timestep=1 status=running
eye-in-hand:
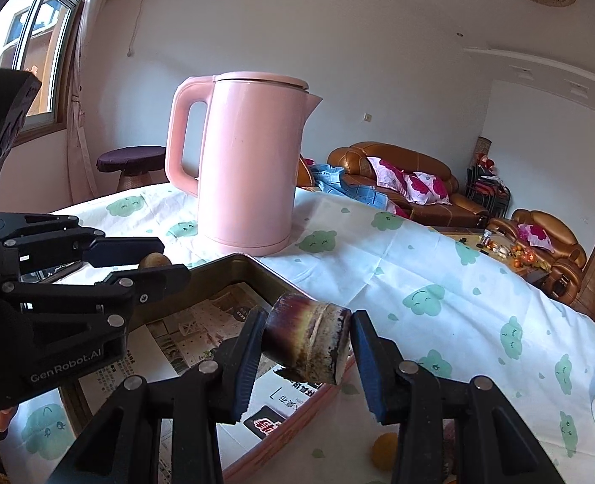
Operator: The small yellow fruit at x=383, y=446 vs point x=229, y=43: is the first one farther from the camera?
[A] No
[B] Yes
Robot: A
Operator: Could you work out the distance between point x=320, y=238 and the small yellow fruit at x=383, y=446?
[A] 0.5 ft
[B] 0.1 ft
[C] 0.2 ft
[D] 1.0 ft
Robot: D
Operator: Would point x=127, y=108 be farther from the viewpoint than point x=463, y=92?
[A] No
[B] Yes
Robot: A
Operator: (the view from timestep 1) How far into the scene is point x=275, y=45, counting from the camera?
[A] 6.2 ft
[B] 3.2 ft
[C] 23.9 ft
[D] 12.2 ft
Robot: A
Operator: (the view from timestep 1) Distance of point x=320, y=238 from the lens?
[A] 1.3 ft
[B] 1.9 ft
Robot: A
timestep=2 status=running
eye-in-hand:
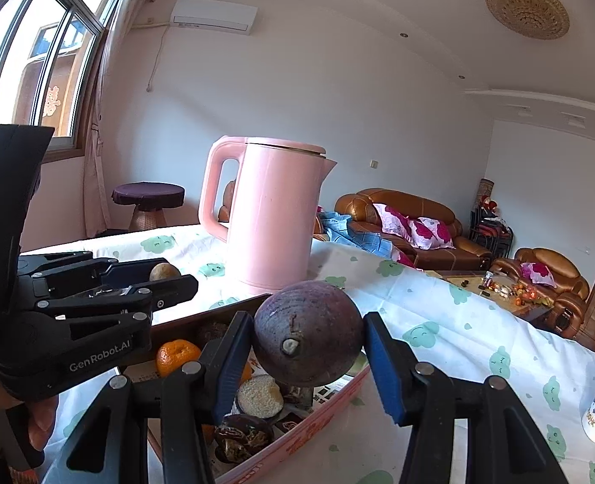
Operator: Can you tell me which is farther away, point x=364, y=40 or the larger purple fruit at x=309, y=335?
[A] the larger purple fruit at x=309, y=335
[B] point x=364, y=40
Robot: B
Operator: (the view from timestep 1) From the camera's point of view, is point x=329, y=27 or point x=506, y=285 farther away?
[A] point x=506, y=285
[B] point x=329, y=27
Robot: B
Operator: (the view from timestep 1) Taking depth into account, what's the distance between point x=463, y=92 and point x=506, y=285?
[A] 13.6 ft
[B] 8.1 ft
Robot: A
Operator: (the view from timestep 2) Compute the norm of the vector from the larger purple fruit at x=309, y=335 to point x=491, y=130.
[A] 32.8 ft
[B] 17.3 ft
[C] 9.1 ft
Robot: B
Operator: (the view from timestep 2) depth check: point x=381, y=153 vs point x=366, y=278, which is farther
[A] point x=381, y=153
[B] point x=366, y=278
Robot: A
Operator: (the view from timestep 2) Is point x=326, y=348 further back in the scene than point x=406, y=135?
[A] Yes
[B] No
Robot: B
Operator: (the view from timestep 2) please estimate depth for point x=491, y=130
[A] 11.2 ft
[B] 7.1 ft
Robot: A
